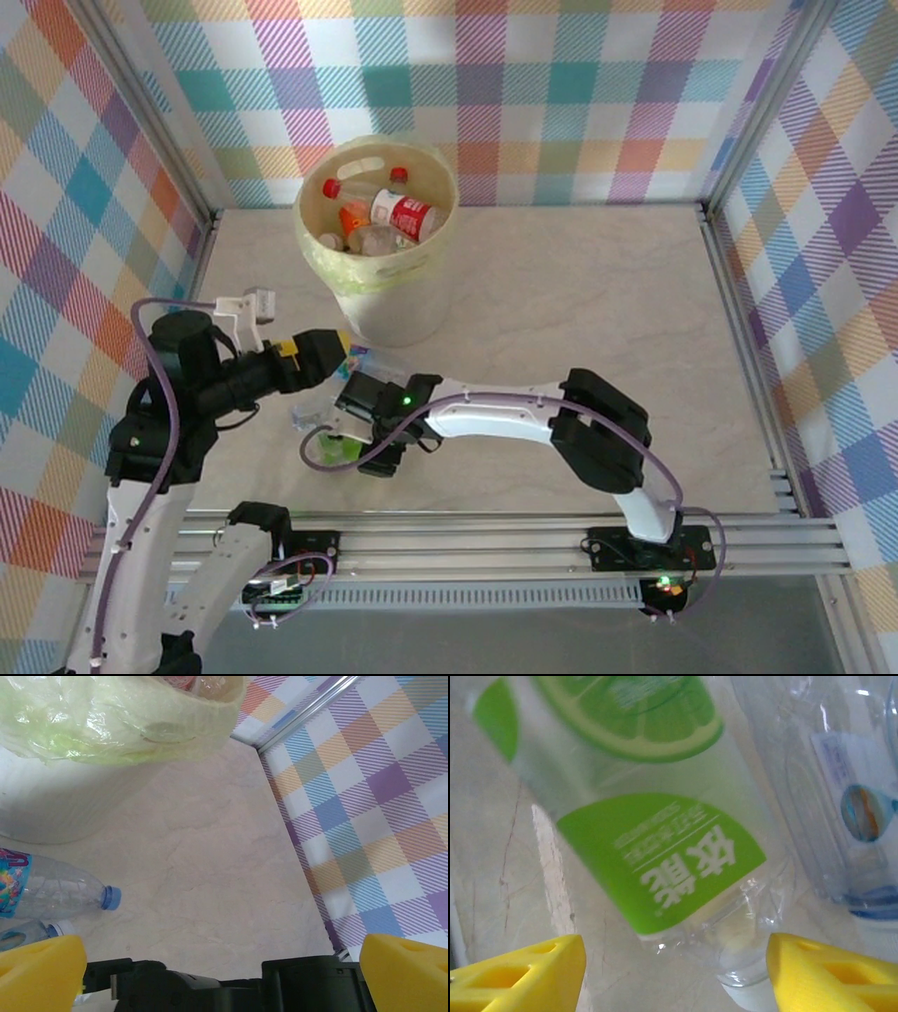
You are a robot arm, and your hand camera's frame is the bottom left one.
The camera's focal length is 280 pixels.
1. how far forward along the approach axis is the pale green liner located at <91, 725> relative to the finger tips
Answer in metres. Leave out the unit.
0.133
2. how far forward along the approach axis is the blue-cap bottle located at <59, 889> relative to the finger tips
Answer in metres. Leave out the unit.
0.186
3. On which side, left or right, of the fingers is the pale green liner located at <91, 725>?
left
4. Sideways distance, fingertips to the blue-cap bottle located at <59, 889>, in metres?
0.181 left
